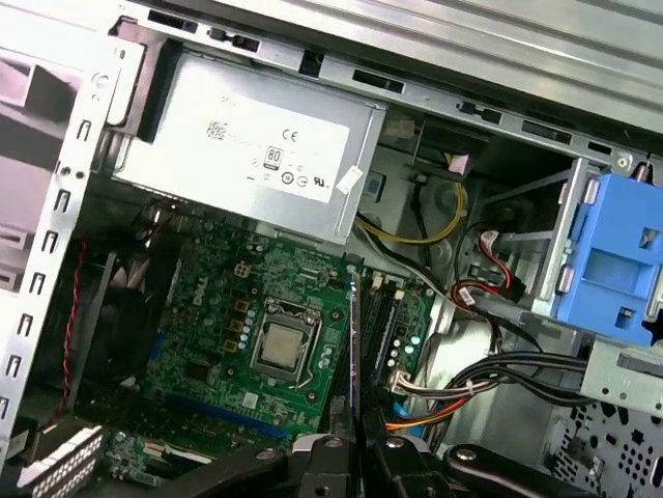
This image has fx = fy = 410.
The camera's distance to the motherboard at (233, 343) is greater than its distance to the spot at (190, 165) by 13.6 centimetres.
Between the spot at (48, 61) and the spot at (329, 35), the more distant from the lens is the spot at (48, 61).
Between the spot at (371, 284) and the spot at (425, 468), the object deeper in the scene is the spot at (371, 284).
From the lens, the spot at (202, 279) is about 36.4 centimetres away.
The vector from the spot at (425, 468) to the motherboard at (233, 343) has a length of 28.5 centimetres.
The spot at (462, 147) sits 22.3 centimetres from the camera.
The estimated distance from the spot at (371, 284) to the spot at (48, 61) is 36.0 centimetres.
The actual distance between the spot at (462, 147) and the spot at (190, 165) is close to 14.8 centimetres.
